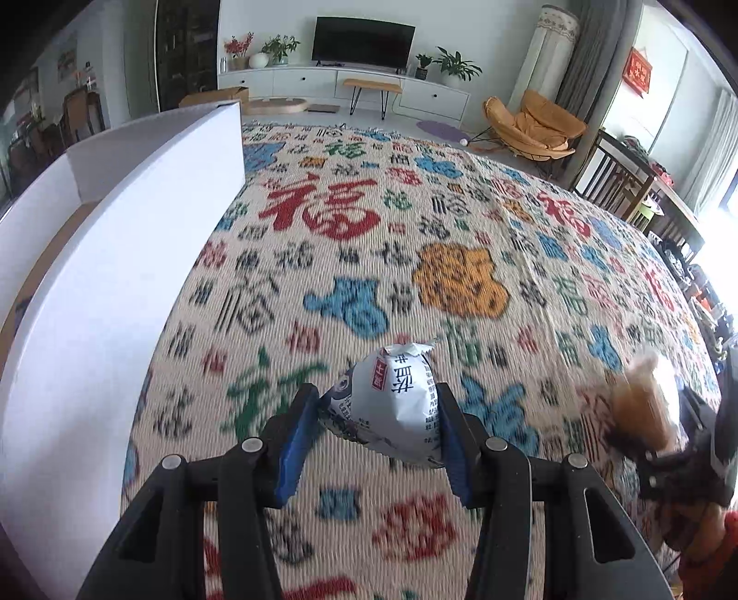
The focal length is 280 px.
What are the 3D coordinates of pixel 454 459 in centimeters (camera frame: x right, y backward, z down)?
(2.5, -7.8, 4.4)

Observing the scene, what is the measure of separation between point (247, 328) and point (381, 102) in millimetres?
2584

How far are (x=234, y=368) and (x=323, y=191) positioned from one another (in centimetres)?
20.6

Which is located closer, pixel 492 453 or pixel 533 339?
pixel 492 453

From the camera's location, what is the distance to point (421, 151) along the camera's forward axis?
392mm

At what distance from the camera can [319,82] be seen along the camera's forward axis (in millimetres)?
1812

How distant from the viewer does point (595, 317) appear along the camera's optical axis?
0.243m

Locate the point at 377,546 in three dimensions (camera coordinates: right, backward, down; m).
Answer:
(0.003, -0.116, 0.122)

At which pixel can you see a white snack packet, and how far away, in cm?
(396,406), 9.2 cm

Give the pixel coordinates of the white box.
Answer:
(115, 240)

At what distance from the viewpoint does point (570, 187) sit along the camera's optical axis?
177.5 centimetres

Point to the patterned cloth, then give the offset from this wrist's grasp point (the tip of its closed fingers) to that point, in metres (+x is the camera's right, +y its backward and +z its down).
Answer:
(369,230), offset (-0.003, -0.122, -0.115)

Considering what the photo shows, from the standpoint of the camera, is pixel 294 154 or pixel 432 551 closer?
pixel 432 551

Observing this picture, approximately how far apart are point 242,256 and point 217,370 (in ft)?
0.321

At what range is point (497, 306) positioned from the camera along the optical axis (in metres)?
0.224

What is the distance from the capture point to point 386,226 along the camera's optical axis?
0.261 metres

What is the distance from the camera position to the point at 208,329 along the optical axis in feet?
0.563

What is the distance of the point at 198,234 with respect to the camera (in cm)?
19.6

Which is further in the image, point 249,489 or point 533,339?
point 533,339

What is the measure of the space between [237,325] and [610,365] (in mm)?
339
